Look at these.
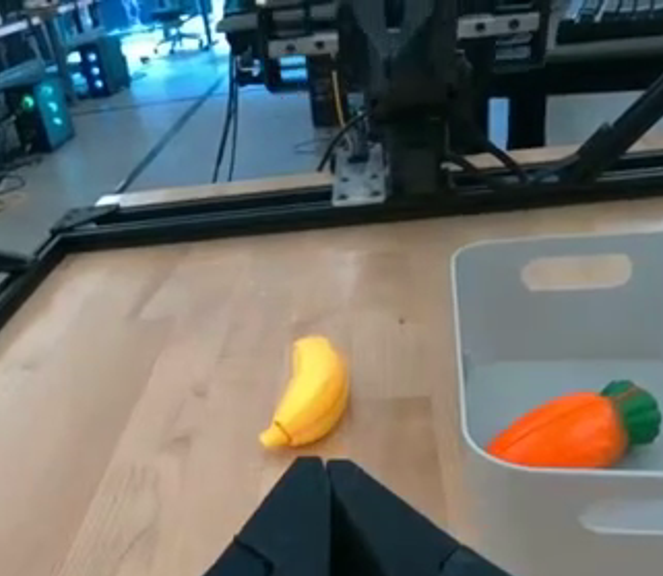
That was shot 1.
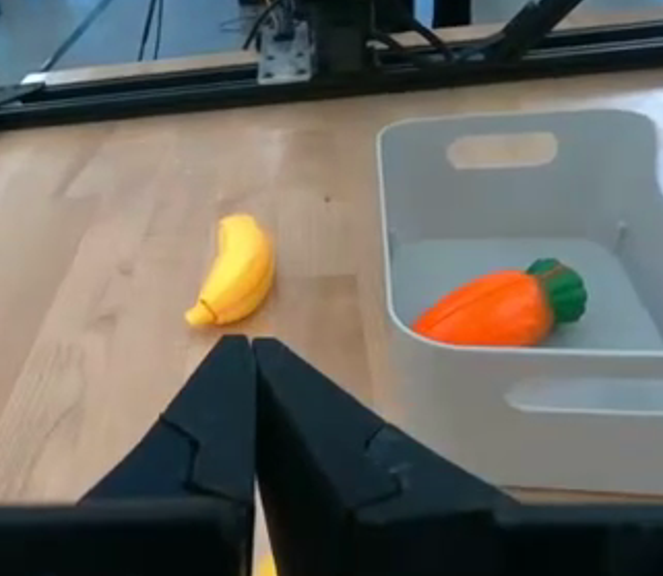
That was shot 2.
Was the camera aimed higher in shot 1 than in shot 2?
yes

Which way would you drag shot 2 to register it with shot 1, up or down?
down

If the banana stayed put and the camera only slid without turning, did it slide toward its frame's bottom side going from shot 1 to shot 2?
yes

